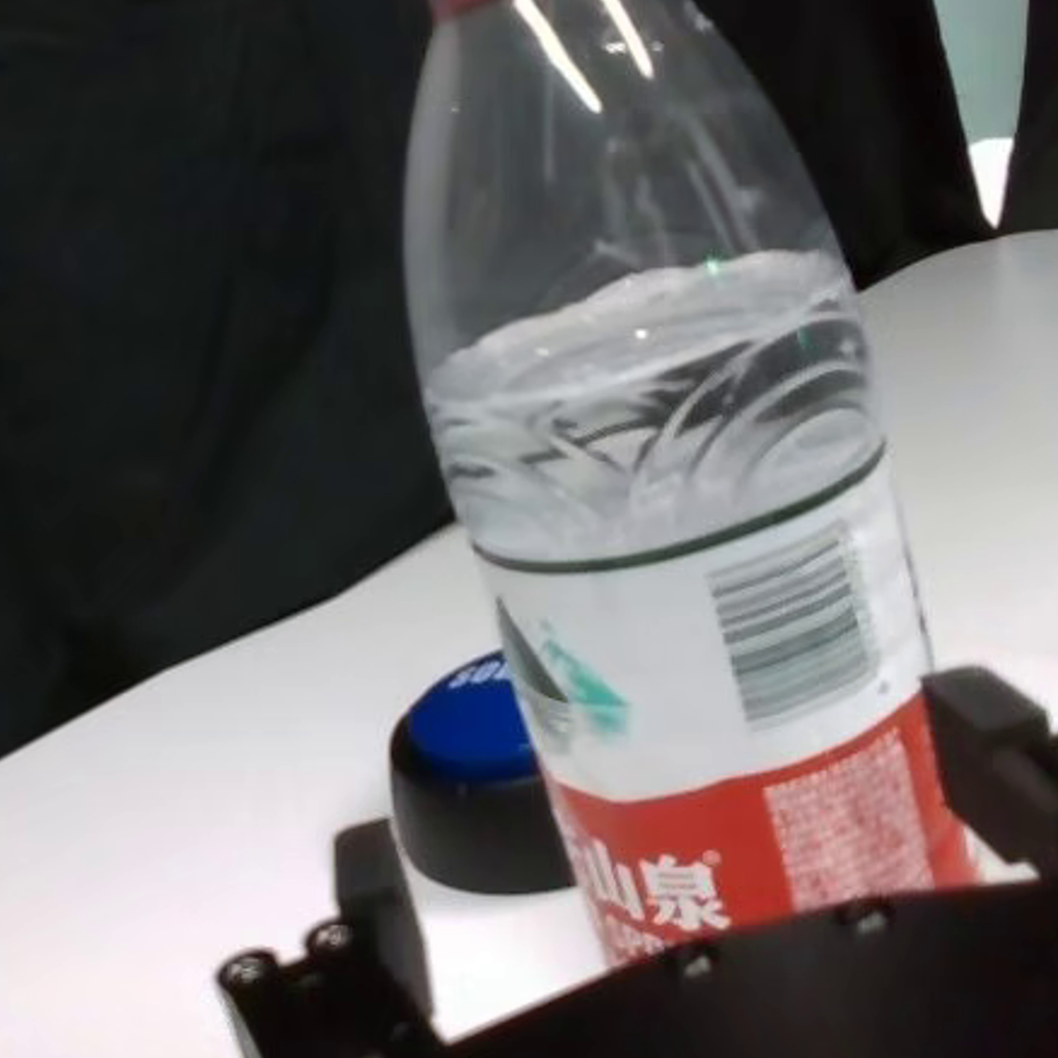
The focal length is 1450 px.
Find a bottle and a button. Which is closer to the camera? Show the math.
Bottle: at (682, 549), depth ≈ 19.8 cm
Button: at (472, 757), depth ≈ 36.3 cm
Comparison: 19.8 < 36.3
Closer to the camera: bottle
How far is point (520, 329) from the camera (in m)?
0.198
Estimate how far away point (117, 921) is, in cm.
41.3
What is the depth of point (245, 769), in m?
0.477
